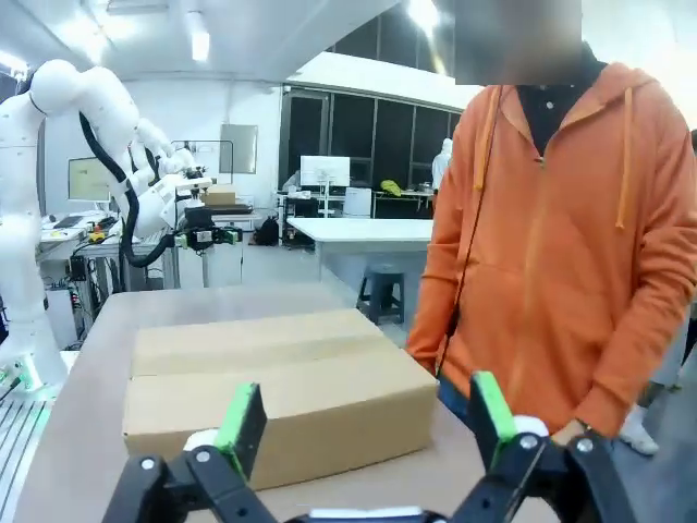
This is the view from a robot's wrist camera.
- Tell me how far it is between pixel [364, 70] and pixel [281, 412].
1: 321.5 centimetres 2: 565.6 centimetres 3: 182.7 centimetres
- 2
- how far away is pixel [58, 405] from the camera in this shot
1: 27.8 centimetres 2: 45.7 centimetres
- 2
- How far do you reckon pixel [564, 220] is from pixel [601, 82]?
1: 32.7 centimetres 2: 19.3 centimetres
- 2
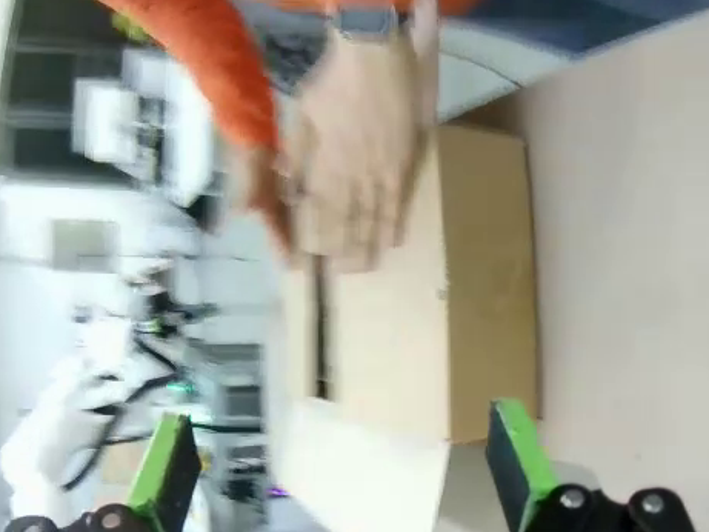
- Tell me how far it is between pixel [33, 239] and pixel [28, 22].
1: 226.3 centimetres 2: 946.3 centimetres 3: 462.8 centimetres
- 1
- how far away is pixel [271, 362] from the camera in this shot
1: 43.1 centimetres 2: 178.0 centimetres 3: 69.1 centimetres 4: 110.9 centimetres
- 4
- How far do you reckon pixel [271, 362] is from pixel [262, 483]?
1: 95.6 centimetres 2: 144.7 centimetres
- 2
